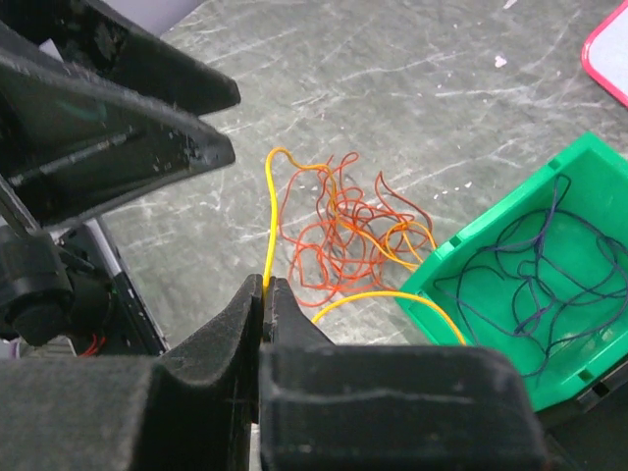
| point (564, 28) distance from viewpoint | 42.8 cm |
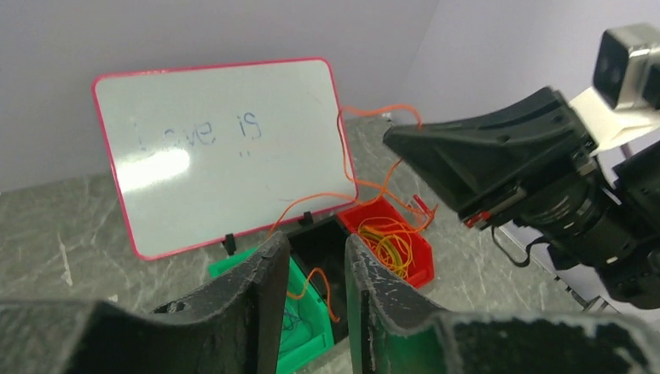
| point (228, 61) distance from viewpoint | 70.3 cm |
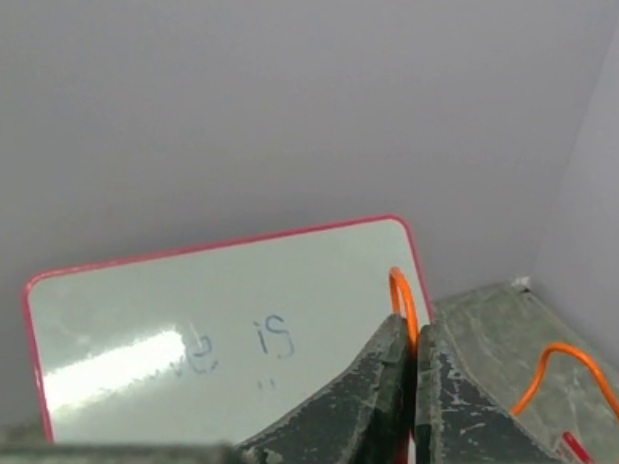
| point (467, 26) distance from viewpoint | 81.7 cm |
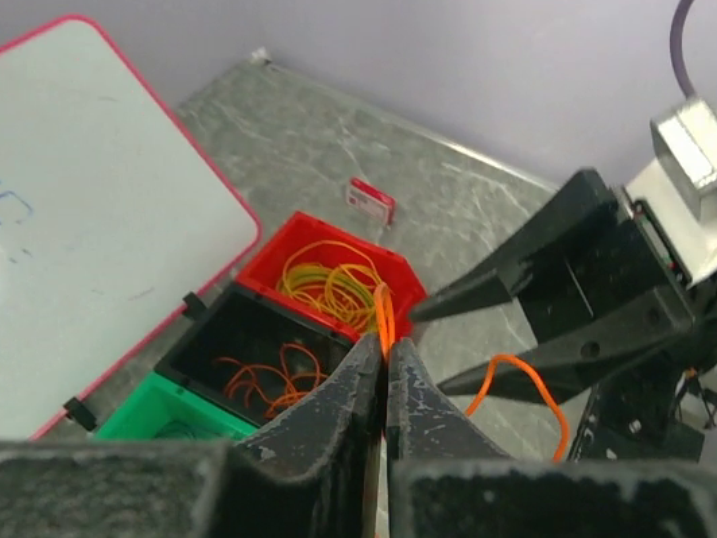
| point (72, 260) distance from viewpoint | 59.5 cm |
